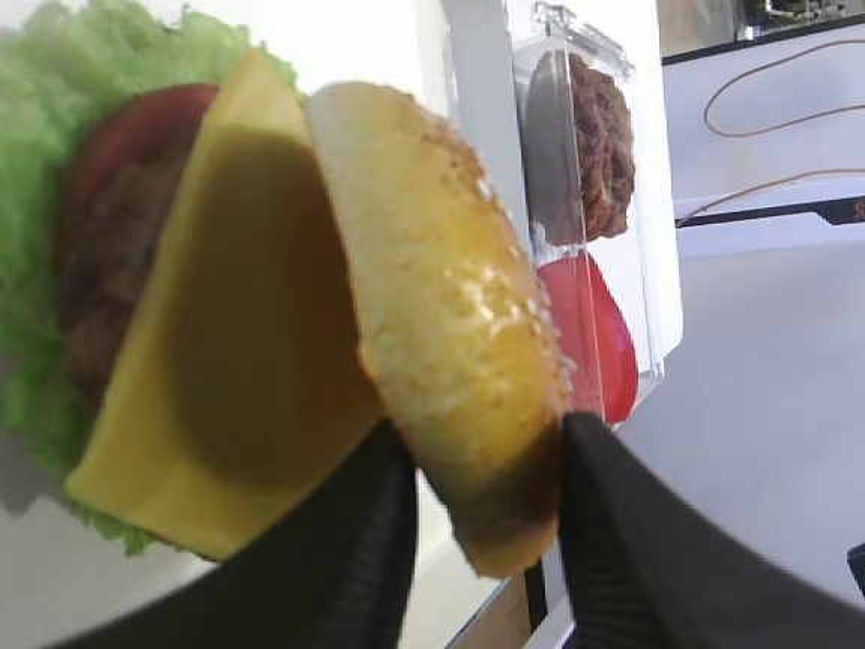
After a left-right flip of the image, is the bright green ruffled lettuce at 75,66 to the right or left of the cheese at 242,397? -> right
If the bright green ruffled lettuce at 75,66 were slid straight up to the top edge of the photo, would it still be in the left half? -> yes
To centre the cheese at 242,397 by extending the frame, which side should I extend, right or left? -> left
